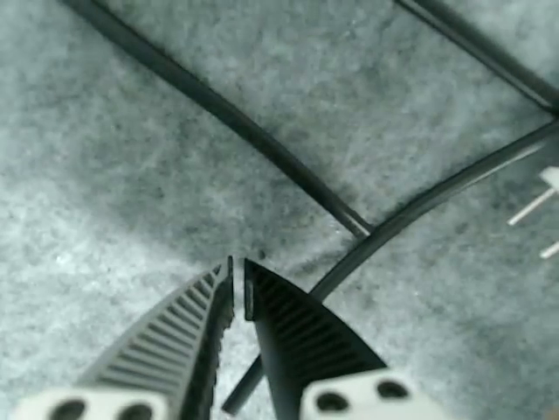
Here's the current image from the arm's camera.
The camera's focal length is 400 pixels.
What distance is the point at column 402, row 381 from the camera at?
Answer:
7.6 centimetres
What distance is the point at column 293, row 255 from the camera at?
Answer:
14.6 centimetres
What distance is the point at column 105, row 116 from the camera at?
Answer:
11.6 centimetres
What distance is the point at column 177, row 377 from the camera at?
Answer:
8.1 centimetres
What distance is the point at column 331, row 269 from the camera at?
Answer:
14.1 centimetres
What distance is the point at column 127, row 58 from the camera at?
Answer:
10.9 centimetres
